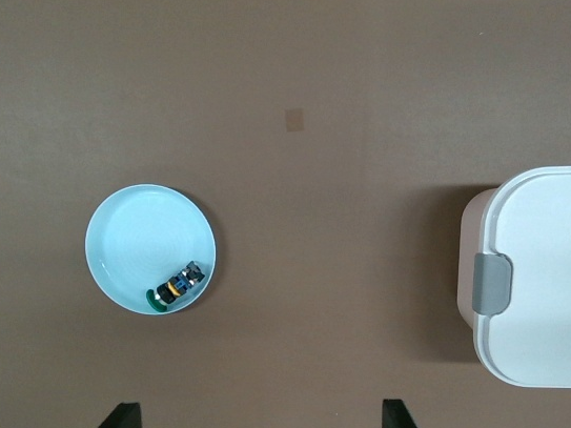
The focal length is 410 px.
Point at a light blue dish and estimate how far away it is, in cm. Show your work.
Position in the image: (147, 230)
Edges: (103, 202), (197, 297)
Apparent size = √((197 - 103)² + (297 - 202)²) = 134 px
Physical size ≈ 18.7 cm
Distance from the camera = focal length · physical size / apparent size = 410 · 18.7 / 134 = 57.2 cm
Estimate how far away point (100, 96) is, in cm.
55.5
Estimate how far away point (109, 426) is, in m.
0.129
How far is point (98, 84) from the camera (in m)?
0.553
